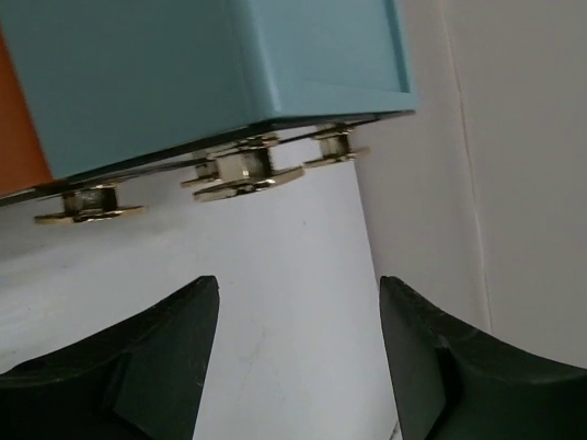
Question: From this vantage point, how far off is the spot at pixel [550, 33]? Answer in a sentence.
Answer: Measured from the camera, the spot at pixel [550, 33] is 18.1 inches away.

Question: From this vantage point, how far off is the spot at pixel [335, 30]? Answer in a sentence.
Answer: Measured from the camera, the spot at pixel [335, 30] is 5.0 inches away.

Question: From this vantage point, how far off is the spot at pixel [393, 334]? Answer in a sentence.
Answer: Measured from the camera, the spot at pixel [393, 334] is 4.6 inches away.

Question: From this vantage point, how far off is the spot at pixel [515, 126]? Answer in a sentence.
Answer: Measured from the camera, the spot at pixel [515, 126] is 19.4 inches away.

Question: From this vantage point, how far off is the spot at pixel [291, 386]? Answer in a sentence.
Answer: Measured from the camera, the spot at pixel [291, 386] is 13.9 inches away.

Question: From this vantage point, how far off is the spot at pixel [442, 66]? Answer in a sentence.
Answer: Measured from the camera, the spot at pixel [442, 66] is 20.3 inches away.

